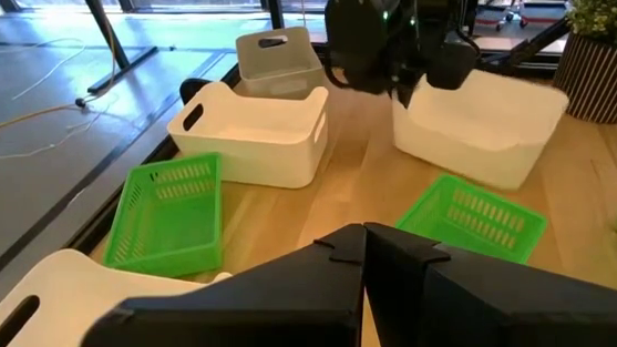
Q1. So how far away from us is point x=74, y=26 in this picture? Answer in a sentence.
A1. Point x=74, y=26 sits about 3.989 m away.

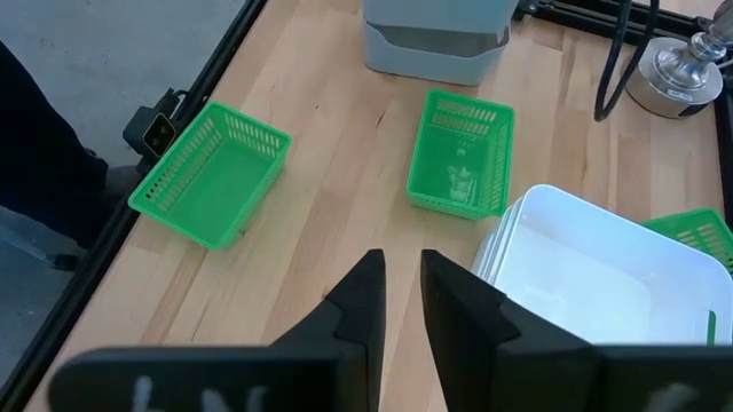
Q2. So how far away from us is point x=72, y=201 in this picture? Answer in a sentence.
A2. Point x=72, y=201 sits about 1.013 m away.

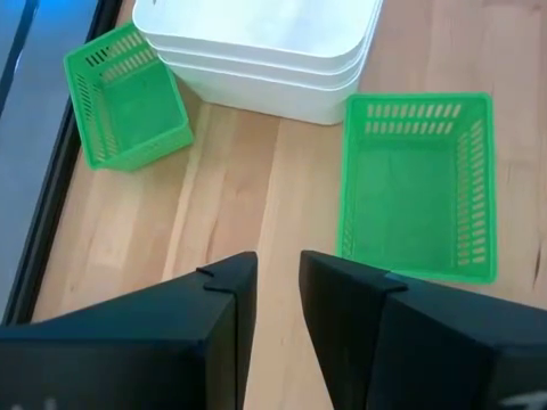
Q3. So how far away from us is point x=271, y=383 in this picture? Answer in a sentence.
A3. Point x=271, y=383 sits about 0.311 m away.

